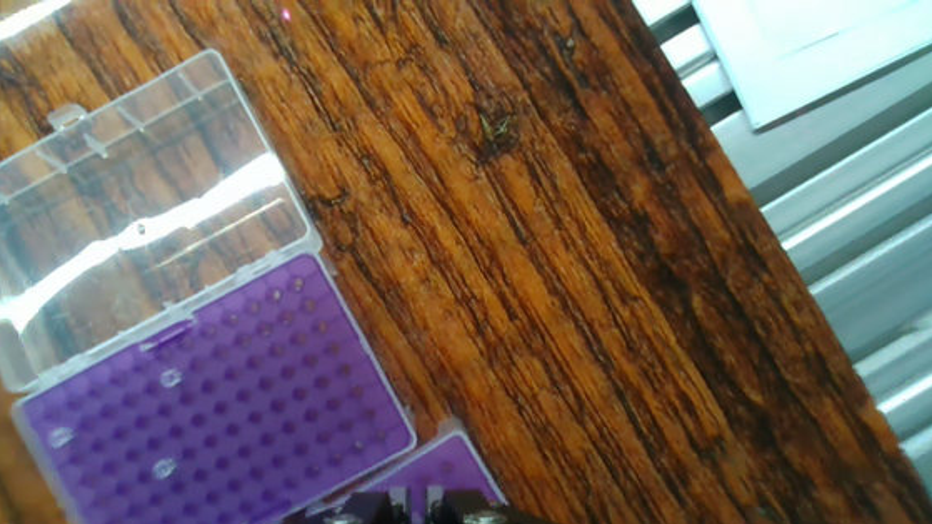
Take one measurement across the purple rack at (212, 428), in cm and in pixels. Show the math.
True size ≈ 12.2 cm
Edges: (65, 504), (367, 347)
Apparent size = √((367 − 65)² + (504 − 347)²) = 340 px
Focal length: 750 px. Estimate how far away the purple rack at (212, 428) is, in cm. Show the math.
Depth = focal length × true size / apparent size = 750 × 12.2 / 340 = 26.9 cm
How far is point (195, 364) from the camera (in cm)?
27.0
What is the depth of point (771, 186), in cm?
31.4
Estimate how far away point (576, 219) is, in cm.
31.4
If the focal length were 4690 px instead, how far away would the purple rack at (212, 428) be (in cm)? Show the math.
Depth = focal length × true size / apparent size = 4690 × 12.2 / 340 = 168.3 cm
